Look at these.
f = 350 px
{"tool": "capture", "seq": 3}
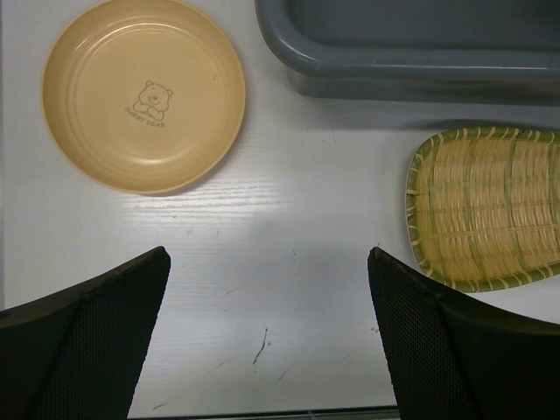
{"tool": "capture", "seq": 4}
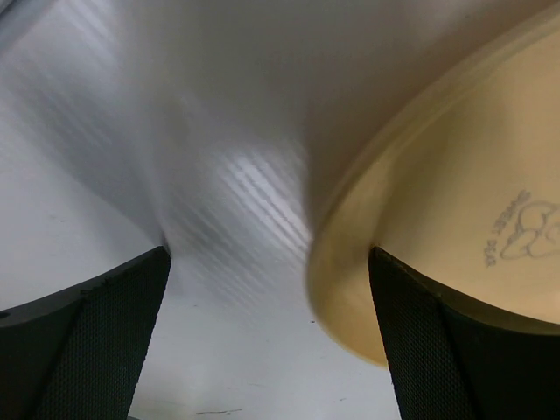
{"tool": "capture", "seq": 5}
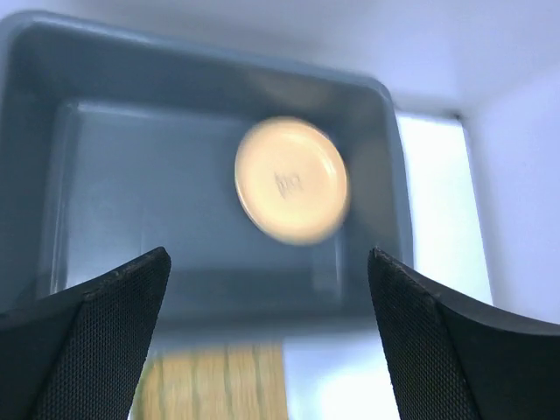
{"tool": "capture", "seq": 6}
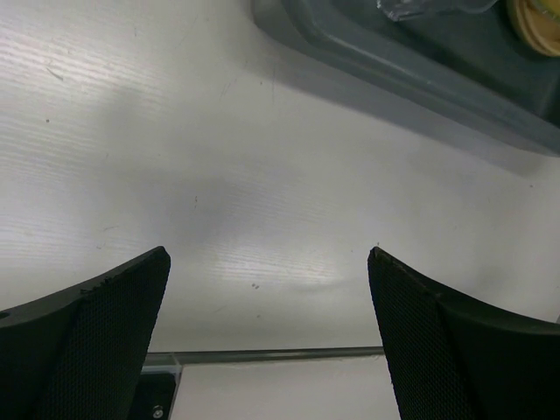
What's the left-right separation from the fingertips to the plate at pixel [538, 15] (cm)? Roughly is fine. 29 right
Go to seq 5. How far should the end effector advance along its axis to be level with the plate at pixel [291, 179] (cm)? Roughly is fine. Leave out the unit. 31
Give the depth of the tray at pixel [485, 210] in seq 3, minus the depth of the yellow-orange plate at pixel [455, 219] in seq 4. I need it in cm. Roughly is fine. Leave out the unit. 24
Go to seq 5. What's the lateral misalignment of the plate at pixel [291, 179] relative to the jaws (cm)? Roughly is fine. 2 right
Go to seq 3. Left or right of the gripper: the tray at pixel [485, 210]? right
